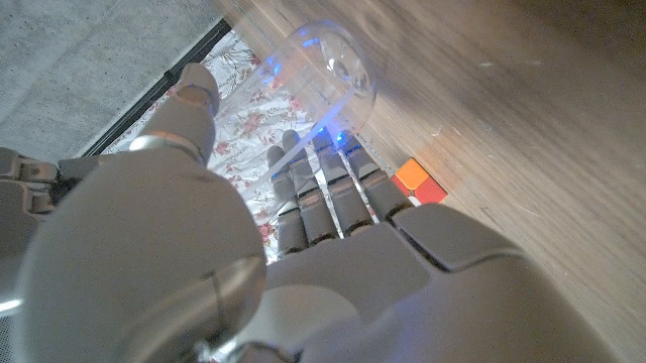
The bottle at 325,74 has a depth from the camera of 0.122 m.
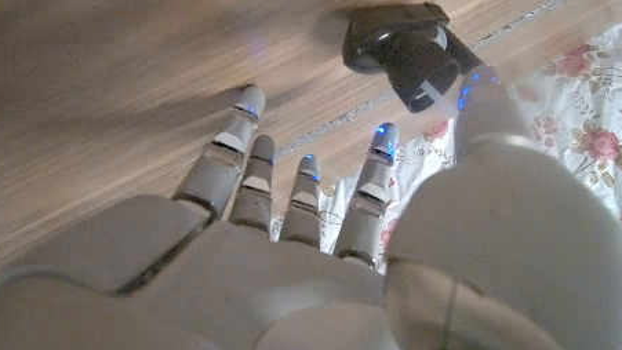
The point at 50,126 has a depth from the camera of 0.139 m.
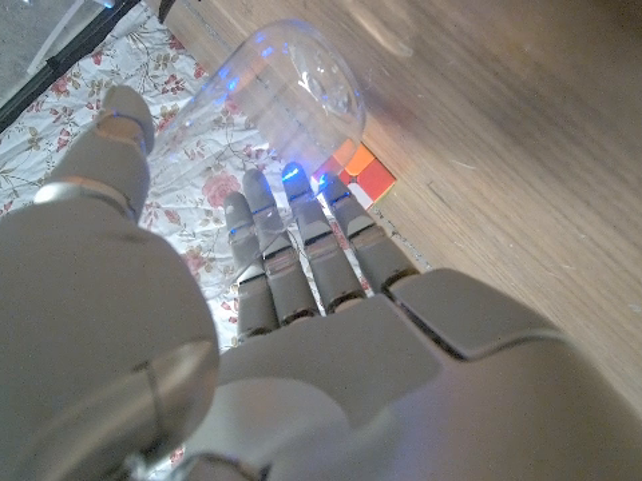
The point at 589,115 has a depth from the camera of 0.106 m.
